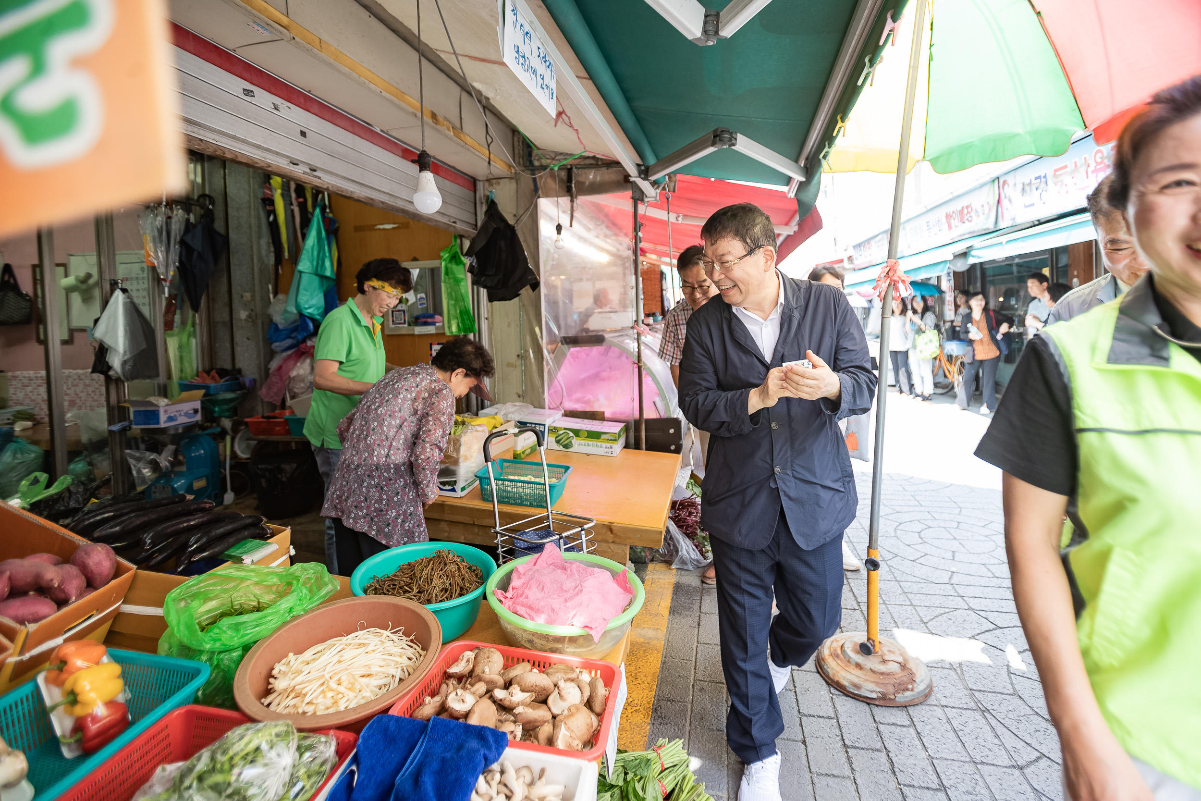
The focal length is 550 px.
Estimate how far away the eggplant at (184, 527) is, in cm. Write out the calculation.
Edge pixels: (141, 544), (233, 511)
Physical size ≈ 36.3 cm
Size in pixels = √((233 - 141)² + (544 - 511)²) = 98 px
Distance from the camera = focal length · physical size / size in pixels = 550 · 36.3 / 98 = 203.7 cm
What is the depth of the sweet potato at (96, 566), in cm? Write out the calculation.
Edge pixels: (81, 544), (110, 581)
Physical size ≈ 13.7 cm
Size in pixels = √((110 - 81)² + (581 - 544)²) = 47 px
Distance from the camera = focal length · physical size / size in pixels = 550 · 13.7 / 47 = 160.3 cm
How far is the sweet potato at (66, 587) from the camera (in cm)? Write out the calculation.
Edge pixels: (46, 589), (84, 589)
Physical size ≈ 10.6 cm
Size in pixels = 84 - 46 = 38 px
Distance from the camera = focal length · physical size / size in pixels = 550 · 10.6 / 38 = 153.4 cm
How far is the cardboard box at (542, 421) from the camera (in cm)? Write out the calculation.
Edge pixels: (516, 420), (547, 434)
Physical size ≈ 25.8 cm
Size in pixels = √((547 - 516)² + (434 - 420)²) = 34 px
Distance from the camera = focal length · physical size / size in pixels = 550 · 25.8 / 34 = 417.4 cm
